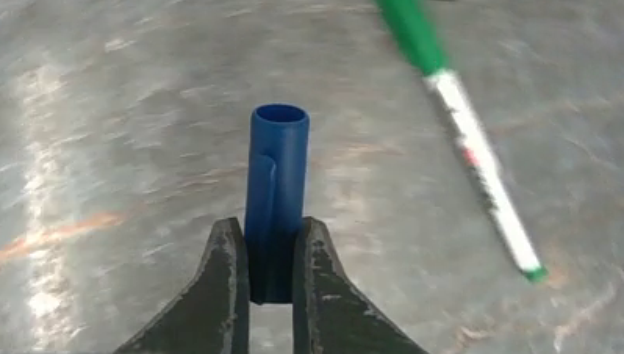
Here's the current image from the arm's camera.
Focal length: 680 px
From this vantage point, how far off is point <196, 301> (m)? Somewhere near 0.099 meters.
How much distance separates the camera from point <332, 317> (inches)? It's 3.7 inches away.
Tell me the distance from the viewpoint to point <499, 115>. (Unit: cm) Its depth is about 28.1 centimeters.
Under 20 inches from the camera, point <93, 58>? yes
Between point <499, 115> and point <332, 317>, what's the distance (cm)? I'd say 20.7 centimeters.
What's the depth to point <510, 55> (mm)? Estimated at 277 millimeters.
